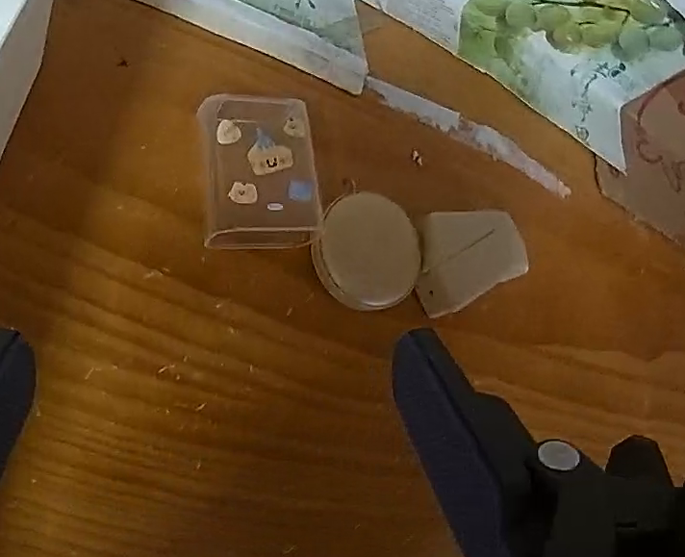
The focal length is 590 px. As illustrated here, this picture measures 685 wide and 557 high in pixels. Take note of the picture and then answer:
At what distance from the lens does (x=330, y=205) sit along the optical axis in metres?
0.26

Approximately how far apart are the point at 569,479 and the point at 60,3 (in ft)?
0.90

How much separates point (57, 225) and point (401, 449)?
0.18 meters

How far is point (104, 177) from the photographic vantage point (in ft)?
0.75

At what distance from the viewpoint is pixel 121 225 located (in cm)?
22.9

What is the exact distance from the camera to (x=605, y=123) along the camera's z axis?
396 mm

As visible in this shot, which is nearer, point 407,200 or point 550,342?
point 407,200

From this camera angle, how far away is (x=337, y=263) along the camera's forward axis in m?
0.26

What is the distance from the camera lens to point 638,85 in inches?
15.04

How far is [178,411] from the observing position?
226mm

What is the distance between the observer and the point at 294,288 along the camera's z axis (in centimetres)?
26.0

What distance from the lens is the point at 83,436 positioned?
20.6 centimetres

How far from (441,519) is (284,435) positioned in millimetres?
96

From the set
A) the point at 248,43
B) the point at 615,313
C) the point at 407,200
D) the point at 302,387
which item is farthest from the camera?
the point at 615,313

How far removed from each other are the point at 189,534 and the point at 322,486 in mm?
61

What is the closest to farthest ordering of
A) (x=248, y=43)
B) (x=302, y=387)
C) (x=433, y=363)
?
1. (x=433, y=363)
2. (x=302, y=387)
3. (x=248, y=43)

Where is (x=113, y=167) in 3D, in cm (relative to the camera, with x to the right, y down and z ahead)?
(-9.6, -4.6, 23.1)

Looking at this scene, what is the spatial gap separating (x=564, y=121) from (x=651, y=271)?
0.418 ft

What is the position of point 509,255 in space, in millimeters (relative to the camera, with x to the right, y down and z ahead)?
(84, -9, 290)

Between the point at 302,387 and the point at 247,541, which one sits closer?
the point at 247,541

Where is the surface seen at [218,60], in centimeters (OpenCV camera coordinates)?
(-5.7, -10.4, 26.5)

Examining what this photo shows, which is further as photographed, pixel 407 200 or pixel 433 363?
pixel 407 200

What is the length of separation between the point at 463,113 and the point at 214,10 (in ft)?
0.50
